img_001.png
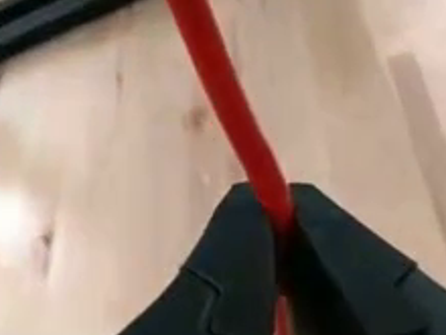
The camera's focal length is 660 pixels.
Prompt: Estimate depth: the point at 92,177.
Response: about 41.8 cm

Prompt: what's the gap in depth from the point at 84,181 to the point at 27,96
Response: about 9.1 cm

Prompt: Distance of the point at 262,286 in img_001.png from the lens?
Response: about 7.1 cm

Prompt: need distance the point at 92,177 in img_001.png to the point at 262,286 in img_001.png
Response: about 35.8 cm

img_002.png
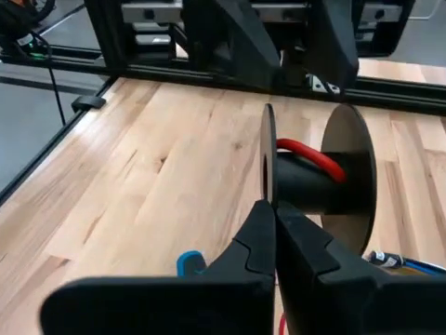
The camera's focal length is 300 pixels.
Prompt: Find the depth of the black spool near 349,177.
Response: about 12.2 cm

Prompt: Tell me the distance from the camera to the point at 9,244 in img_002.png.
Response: about 37.7 cm

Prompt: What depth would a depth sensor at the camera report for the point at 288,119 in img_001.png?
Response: about 37.0 cm

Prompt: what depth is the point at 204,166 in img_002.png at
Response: about 45.4 cm

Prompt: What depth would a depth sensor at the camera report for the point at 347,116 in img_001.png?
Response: about 35.1 cm

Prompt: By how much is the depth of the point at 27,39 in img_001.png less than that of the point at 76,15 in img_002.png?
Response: 243.8 cm

